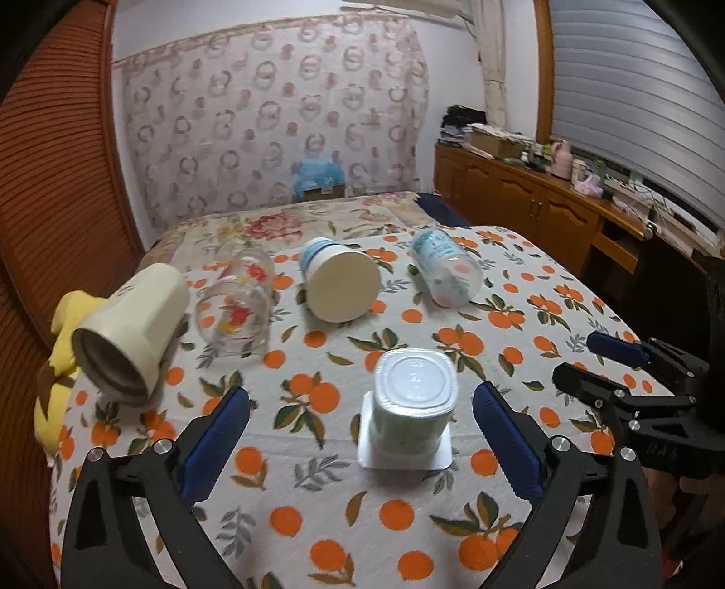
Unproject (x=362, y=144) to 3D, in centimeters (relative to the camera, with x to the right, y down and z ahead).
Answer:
(0.2, -123.8, 185.6)

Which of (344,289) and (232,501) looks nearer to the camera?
(232,501)

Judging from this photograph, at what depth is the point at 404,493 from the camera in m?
0.145

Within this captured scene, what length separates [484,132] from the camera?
4.728ft

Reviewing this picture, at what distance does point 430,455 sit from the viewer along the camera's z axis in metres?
0.163

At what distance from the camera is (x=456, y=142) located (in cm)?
179.4

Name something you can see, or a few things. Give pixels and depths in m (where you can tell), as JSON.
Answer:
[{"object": "yellow toy", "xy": [59, 362]}, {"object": "cream mug", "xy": [132, 331], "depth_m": 0.162}, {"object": "frosted tumbler", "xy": [446, 267], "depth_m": 0.252}, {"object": "pale green plastic cup", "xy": [413, 409], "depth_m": 0.130}, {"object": "clear printed glass", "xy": [236, 304]}]

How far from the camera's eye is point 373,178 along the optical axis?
2.029m

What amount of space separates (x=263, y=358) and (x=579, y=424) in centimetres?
28.0

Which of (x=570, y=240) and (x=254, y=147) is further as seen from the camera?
(x=254, y=147)

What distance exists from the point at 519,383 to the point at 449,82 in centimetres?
245.2

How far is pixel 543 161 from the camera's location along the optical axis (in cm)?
137.9

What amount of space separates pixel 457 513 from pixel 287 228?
3.817 feet

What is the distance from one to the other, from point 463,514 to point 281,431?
0.137 m

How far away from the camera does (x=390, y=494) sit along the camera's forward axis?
144 mm

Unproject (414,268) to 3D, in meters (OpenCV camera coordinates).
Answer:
(0.065, -0.049, 0.342)

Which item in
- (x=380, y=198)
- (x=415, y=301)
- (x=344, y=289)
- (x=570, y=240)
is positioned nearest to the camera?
(x=344, y=289)

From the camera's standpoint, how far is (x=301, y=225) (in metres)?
1.143
